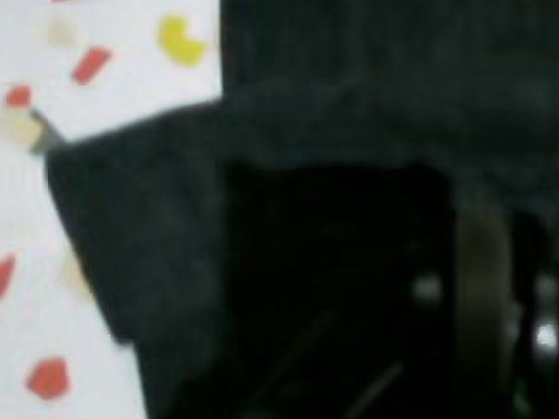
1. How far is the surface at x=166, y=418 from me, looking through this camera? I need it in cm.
13.7
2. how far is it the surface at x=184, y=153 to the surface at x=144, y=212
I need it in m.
0.014
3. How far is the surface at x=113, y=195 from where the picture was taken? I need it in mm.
151
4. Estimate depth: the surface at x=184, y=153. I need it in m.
0.147
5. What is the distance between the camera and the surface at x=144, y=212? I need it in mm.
148
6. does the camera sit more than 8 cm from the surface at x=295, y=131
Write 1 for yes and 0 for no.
1
